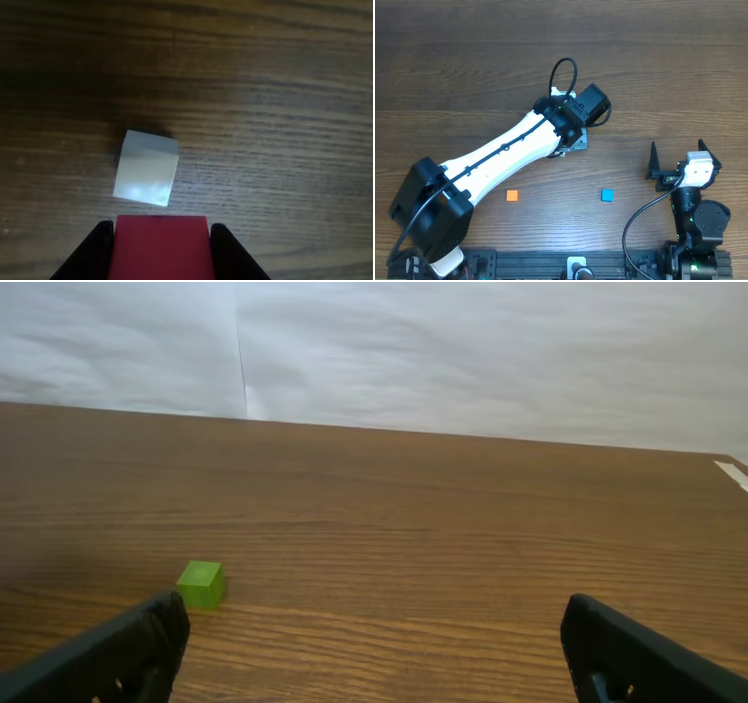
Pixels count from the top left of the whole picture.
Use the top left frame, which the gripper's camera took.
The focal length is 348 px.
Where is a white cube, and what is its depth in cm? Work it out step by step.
Position in the image: (146, 168)
Edge pixels: (139, 201), (153, 135)
Span in pixels = √((153 - 139)² + (201 - 135)²) = 67 px
Physical span ≈ 3.2 cm
Depth = focal length · physical span / span in pixels = 348 · 3.2 / 67 = 16.6 cm
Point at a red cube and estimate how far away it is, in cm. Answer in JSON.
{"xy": [161, 265], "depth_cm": 8.0}
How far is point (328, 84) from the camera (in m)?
0.174
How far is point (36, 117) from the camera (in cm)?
17.6
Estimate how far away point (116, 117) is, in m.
0.176
